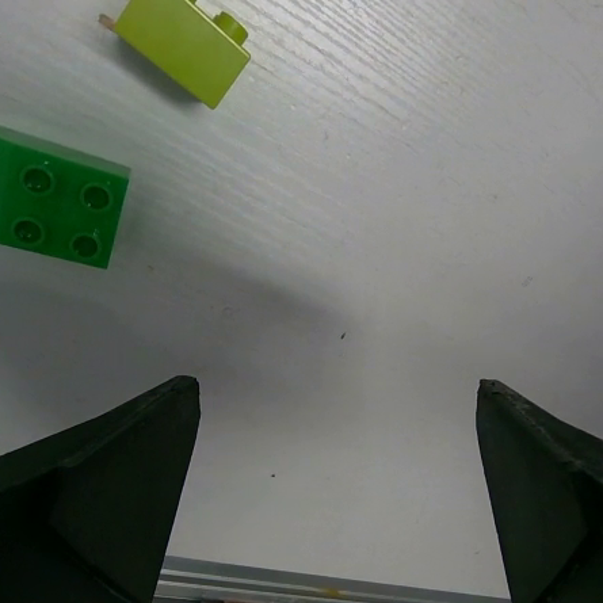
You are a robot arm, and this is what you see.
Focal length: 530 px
Operator: Suppose a light puff of air blows the dark green lego seen at column 37, row 195 slightly toward the camera's left. Do the dark green lego seen at column 37, row 195 and the yellow-green lego seen at column 194, row 46 end up closer together or further apart?
Robot: further apart
Operator: In a Cartesian frame with y pointing up over the image, would subtracting the y of the yellow-green lego seen at column 194, row 46 from the y of the dark green lego seen at column 37, row 195 give a positive or negative number?
Robot: negative
Operator: Which way does the dark green lego seen at column 37, row 195 slide in the picture if it's pulled toward the yellow-green lego seen at column 194, row 46, right or left?
Robot: right
